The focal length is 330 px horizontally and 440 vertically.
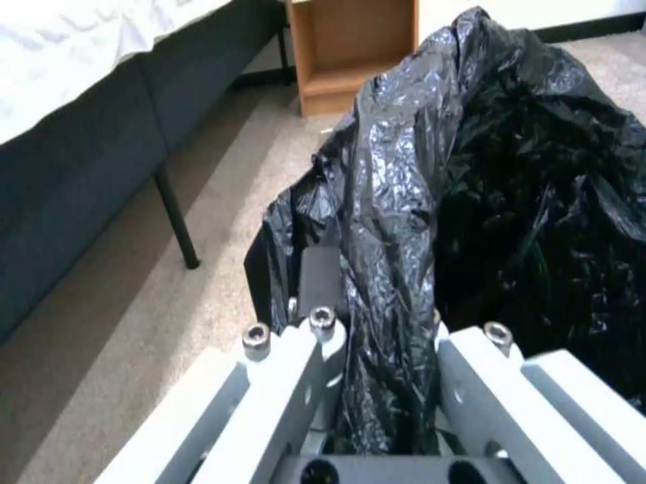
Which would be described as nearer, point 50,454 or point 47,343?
point 50,454

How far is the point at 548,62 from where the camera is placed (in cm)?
15.8

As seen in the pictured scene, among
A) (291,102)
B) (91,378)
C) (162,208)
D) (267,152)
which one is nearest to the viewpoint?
(91,378)

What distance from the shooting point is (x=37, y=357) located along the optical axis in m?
0.576

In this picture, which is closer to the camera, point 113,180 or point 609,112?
point 609,112

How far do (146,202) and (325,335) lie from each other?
95.9 centimetres

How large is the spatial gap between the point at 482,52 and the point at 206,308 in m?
0.561

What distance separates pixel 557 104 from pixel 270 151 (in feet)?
3.004

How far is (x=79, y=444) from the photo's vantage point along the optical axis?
1.497 ft

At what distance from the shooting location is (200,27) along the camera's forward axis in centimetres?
69.0

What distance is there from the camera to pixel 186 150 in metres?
1.116

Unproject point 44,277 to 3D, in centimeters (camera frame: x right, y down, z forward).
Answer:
(-30.7, 3.1, 35.9)

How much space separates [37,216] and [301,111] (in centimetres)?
89.9

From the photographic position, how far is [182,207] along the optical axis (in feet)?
2.838

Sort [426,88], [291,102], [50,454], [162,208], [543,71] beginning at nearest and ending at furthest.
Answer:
[426,88] < [543,71] < [50,454] < [162,208] < [291,102]

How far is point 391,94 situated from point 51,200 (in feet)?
1.363

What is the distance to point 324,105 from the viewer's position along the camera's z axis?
45.15 inches

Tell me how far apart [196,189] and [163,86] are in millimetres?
365

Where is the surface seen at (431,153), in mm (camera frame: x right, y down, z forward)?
(36, -21, 108)

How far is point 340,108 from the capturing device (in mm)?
1144

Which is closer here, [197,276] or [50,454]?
[50,454]

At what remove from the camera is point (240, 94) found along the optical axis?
4.842 feet

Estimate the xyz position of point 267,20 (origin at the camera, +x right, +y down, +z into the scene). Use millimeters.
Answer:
(-190, -571, 1133)
